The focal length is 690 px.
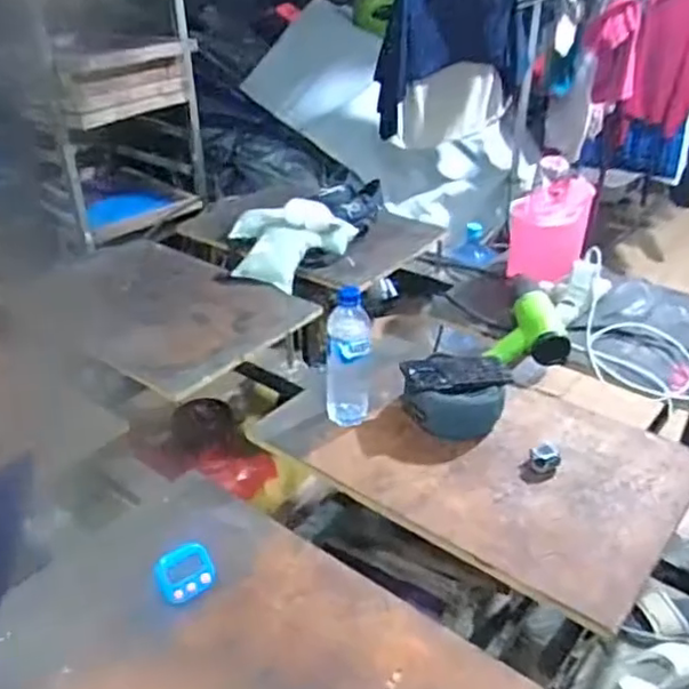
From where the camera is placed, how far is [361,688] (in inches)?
28.54

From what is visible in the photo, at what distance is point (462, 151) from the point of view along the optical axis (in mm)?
2851

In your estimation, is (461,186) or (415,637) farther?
(461,186)

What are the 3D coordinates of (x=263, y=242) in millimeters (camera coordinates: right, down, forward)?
(-197, -243, 1696)

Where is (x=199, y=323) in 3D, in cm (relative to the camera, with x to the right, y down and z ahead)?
(-30.2, -4.1, 144.1)

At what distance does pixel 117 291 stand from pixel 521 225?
0.93 meters

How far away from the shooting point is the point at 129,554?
2.891 feet

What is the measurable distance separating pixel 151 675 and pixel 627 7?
2.50 meters

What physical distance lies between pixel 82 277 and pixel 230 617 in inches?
44.24

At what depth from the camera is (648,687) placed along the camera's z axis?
162.0cm

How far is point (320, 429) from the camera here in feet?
3.73

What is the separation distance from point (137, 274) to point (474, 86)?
58.73 inches

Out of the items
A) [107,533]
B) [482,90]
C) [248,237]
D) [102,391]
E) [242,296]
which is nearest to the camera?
[107,533]

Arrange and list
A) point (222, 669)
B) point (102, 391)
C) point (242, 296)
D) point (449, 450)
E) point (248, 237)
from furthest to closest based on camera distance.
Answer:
point (248, 237), point (242, 296), point (102, 391), point (449, 450), point (222, 669)

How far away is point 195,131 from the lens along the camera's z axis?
281.0 cm

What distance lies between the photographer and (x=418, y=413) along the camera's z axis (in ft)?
3.60

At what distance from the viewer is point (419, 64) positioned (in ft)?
7.99

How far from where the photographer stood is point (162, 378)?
4.323 feet

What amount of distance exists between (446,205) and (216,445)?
1484mm

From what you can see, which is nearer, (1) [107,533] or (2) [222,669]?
(2) [222,669]

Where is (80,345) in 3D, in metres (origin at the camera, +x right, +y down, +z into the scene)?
(-0.537, 0.003, 1.395)

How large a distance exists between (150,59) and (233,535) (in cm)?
204.2

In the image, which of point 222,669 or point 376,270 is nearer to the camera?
point 222,669
